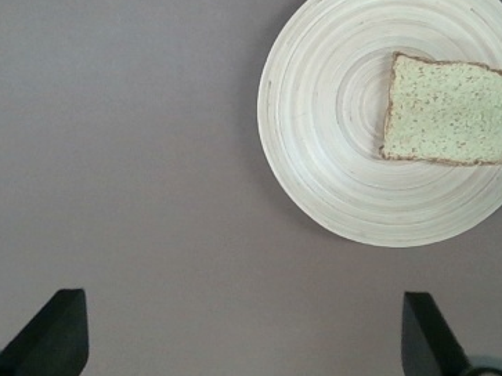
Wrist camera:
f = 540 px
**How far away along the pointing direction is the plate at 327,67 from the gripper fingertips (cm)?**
43.6 cm or so.

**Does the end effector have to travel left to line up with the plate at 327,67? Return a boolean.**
false

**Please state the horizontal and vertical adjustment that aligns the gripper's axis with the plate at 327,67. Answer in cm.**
Move 6.3 cm right and 8.3 cm up.

